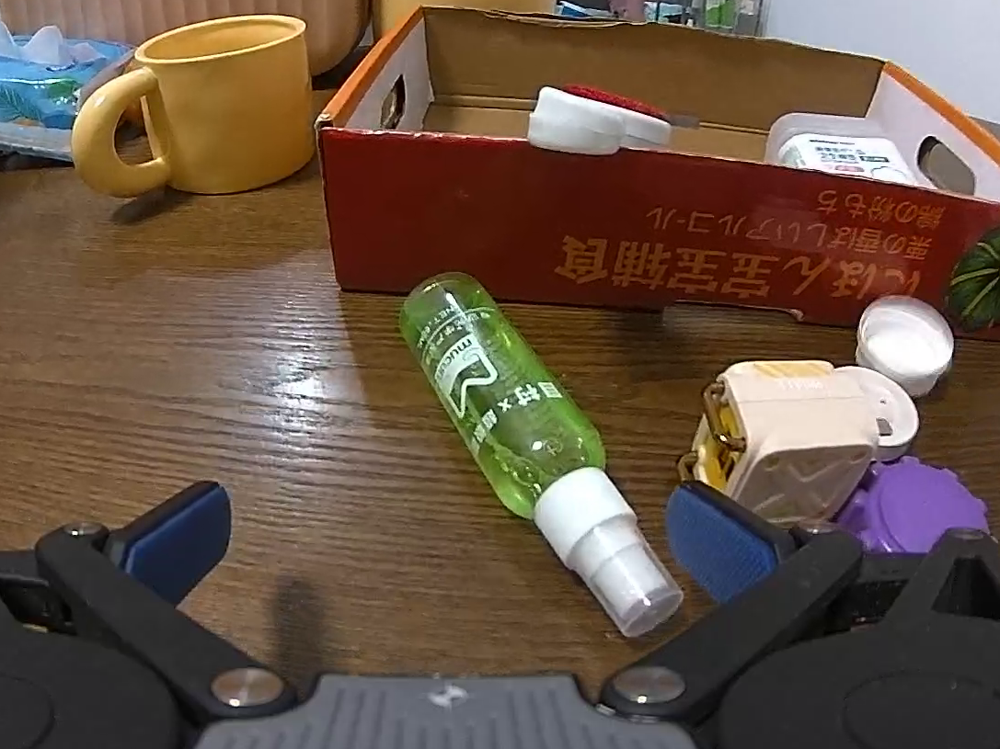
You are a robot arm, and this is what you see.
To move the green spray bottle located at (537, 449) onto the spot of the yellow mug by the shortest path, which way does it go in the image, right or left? Left.
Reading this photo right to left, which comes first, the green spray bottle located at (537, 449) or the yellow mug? The green spray bottle.
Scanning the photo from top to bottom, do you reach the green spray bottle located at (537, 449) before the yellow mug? No.
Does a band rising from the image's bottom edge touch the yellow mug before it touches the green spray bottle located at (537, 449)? No.
